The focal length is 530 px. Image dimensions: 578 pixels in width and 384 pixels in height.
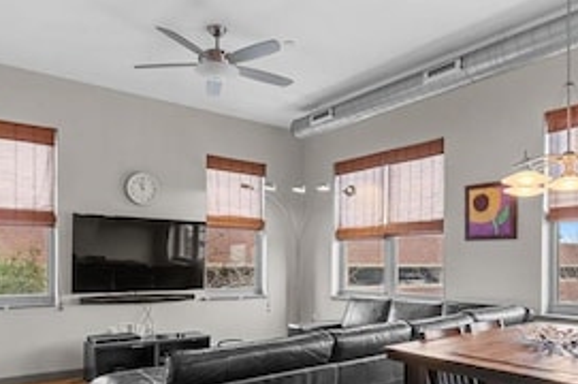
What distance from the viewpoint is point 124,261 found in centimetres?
576

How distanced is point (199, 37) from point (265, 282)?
3.49 metres

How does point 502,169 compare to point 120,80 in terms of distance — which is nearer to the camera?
point 502,169

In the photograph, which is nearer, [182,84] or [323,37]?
[323,37]

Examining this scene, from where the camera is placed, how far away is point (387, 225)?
610cm

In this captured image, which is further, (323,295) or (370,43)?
(323,295)

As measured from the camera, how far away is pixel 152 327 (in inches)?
231

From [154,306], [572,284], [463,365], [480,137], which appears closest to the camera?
[463,365]

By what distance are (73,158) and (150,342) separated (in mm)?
2045

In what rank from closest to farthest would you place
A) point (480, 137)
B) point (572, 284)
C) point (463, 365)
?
point (463, 365) < point (572, 284) < point (480, 137)

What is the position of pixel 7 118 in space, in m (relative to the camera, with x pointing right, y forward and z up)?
(-2.68, 5.35, 0.67)

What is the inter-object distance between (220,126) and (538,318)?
426cm

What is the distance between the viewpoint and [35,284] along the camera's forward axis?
5438 millimetres

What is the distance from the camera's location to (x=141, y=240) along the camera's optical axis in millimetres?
5904

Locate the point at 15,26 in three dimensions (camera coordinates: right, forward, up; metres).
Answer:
(-2.15, 4.49, 1.29)

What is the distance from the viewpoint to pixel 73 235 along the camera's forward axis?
18.1 ft

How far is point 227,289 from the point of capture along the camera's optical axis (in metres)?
6.72

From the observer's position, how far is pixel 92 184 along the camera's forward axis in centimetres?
576

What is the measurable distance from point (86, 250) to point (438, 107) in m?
3.92

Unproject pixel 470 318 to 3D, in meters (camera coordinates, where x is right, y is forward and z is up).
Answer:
(1.28, 3.58, -0.90)

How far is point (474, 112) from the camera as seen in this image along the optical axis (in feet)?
16.8

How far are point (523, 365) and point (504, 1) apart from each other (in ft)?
8.84

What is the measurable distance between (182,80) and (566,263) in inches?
160
